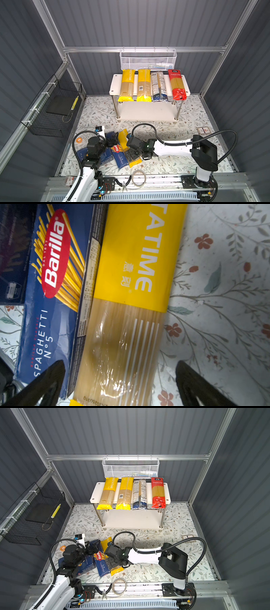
how far is the yellow PASTATIME bag at (130, 273) off the gripper line vertically in the hand cam
=> 61 millimetres up.
Gripper-to-narrow Barilla spaghetti box at (54, 316) alignment offset, please.
=> 64 millimetres left, 24 millimetres up.
Approach-axis distance from fingertips to the narrow Barilla spaghetti box at (54, 316), please.
=> 36 millimetres.
Could you tell me how far to the left or right the yellow PASTATIME bag at (130, 273) is from the fingers?
=> 12 millimetres right.
Along the approach direction, how far is the yellow PASTATIME bag at (130, 273) past the fingertips?
=> 49 millimetres.
